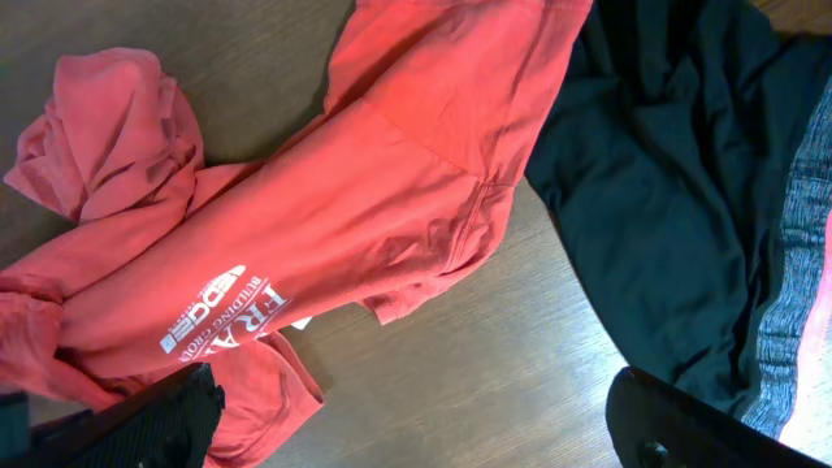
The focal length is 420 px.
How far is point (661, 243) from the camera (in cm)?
34.1
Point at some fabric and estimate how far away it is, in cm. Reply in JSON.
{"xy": [807, 208], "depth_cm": 33.7}
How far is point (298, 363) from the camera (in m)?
0.374
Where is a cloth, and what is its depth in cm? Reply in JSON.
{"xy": [362, 221], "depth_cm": 34.2}
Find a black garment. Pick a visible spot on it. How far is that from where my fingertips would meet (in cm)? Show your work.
Where the fingertips would meet: pixel (411, 387), depth ≈ 9.5 cm
Black garment: pixel (657, 170), depth ≈ 33.0 cm
Forward = object depth - fingertip depth = 33.0 - 9.5 = 23.5 cm
Right of the fingertips ≈ 19.3 cm
Down from the fingertips ≈ -8.4 cm
Total distance = sqrt(forward^2 + right^2 + down^2) = sqrt(23.5^2 + 19.3^2 + (-8.4)^2) = 31.5 cm
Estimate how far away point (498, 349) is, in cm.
37.0
